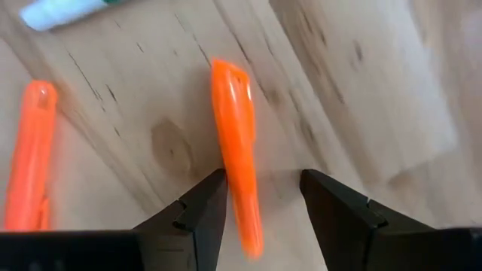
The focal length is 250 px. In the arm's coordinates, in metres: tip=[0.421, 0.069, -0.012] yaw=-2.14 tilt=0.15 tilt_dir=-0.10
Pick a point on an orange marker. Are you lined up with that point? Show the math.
Orange marker: at (27, 211)
Spot straight below the gripper: (268, 178)
Error right in the picture ≈ -0.101 m
Error up in the picture ≈ -0.010 m
Picture right, in the arm's axes = (cos(yaw), sin(yaw)) = (cos(-2.14), sin(-2.14)) = (-0.539, -0.842)
Picture up, in the arm's axes = (-sin(yaw), cos(yaw)) = (0.842, -0.539)
Move = error right × picture right + error up × picture up = -0.101 × (-0.539, -0.842) + (-0.010) × (0.842, -0.539) = (0.046, 0.090) m
Target = tip + move = (0.421, 0.069) + (0.046, 0.090) = (0.467, 0.159) m
Distance to move = √(0.046² + 0.090²) = 0.101 m
Lined up (within 0.02 m)? 0.101 ≥ 0.02, so no
